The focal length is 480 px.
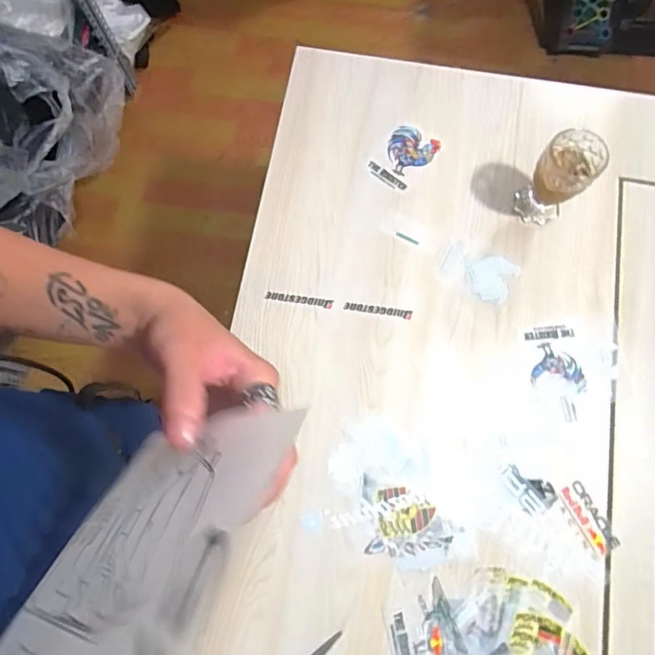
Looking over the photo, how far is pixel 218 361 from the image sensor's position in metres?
0.289

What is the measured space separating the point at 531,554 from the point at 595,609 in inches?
3.78

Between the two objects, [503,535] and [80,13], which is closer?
[503,535]

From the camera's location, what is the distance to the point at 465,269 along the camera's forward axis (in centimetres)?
68.3

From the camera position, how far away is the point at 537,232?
697 millimetres

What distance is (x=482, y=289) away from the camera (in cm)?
67.7

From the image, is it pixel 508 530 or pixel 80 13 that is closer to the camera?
pixel 508 530

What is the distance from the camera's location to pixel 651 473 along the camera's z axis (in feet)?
2.079

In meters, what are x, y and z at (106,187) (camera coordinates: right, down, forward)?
(-0.731, -0.462, 1.575)

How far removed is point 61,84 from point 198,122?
473 millimetres

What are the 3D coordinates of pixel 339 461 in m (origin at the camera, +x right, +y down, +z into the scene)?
(0.016, 0.177, 0.630)

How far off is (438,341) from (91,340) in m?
0.461

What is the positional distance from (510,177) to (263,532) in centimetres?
61.2

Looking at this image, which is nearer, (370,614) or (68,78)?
(370,614)

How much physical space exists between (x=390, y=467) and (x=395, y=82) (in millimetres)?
586

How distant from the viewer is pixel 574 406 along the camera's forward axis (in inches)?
25.09

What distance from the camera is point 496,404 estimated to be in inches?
25.43

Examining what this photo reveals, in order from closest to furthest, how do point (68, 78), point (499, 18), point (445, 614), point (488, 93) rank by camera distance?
point (445, 614) < point (488, 93) < point (68, 78) < point (499, 18)

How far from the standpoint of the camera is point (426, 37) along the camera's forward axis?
170.1 cm

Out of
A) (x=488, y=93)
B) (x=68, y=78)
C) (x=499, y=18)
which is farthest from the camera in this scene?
(x=499, y=18)

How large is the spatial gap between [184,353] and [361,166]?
53.0 cm

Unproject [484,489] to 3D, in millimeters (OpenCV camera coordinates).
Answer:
(203, 210, 616)

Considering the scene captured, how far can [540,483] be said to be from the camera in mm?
618
